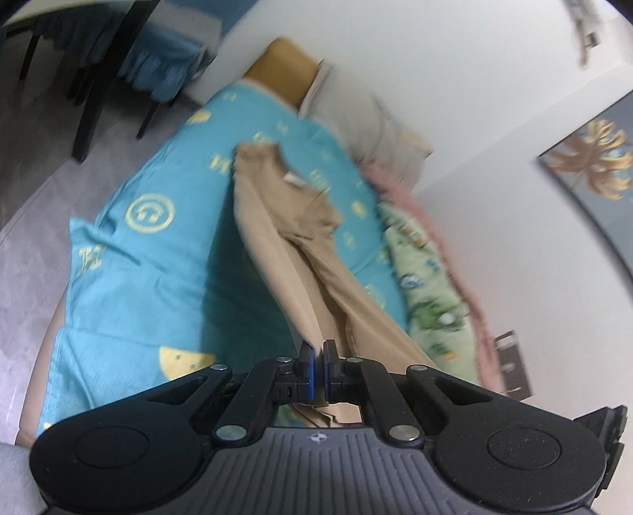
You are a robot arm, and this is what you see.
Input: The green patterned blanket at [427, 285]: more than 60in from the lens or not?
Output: no
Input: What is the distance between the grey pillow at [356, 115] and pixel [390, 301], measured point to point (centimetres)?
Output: ~73.2cm
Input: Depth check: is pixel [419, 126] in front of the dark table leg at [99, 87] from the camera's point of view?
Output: no
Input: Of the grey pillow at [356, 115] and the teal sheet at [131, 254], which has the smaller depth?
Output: the teal sheet
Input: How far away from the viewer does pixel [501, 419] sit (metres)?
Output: ~0.057m
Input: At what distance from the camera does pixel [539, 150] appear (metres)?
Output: ~1.025m
